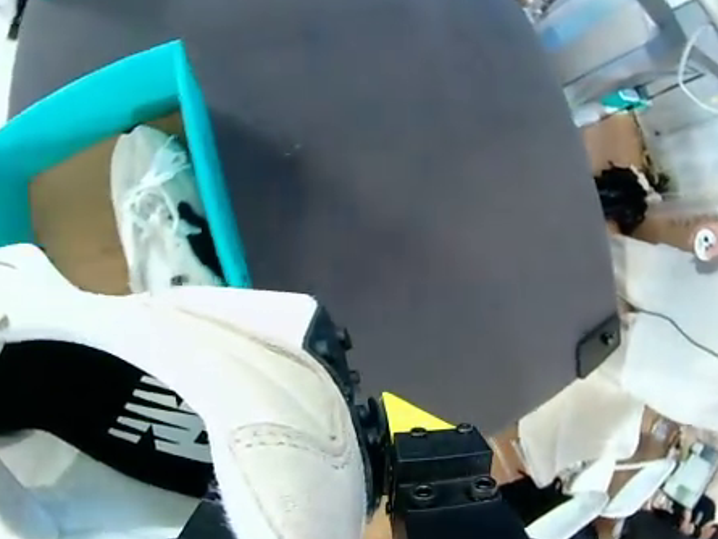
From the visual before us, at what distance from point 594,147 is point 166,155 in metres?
2.099

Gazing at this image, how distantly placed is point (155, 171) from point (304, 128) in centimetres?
19.9

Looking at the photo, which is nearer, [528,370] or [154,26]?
[154,26]

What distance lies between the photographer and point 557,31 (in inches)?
26.29

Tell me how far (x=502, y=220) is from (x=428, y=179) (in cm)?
13.5

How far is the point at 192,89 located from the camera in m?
0.274

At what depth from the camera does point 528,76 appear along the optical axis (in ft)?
1.643

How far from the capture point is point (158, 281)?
0.267 m

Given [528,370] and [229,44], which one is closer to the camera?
[229,44]

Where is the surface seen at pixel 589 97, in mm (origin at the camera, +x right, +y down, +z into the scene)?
(740, -544, 804)

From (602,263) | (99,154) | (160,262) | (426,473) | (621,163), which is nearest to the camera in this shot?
(426,473)

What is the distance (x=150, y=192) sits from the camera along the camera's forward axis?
27.2 centimetres

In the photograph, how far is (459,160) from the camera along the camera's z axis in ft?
1.501

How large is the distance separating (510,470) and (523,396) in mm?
1034

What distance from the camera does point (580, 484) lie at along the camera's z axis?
0.935 metres

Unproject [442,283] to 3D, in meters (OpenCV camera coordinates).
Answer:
(0.113, 0.019, 0.452)

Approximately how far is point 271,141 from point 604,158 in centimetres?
203.7

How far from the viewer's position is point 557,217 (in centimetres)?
51.2

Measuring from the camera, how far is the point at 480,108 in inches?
18.46

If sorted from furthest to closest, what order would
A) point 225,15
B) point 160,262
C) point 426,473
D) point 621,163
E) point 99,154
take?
point 621,163
point 225,15
point 99,154
point 160,262
point 426,473

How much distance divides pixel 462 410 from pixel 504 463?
1.128 m

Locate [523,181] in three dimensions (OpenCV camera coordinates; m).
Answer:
(0.265, -0.140, 0.491)
